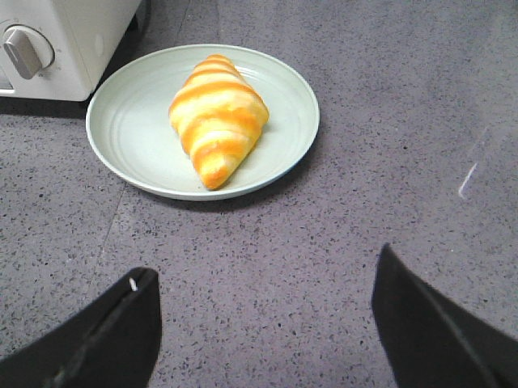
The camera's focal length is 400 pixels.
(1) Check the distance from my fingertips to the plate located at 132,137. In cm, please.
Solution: 26.8
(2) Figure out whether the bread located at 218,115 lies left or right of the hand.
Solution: left
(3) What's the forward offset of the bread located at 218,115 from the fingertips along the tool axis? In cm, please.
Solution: 21.4
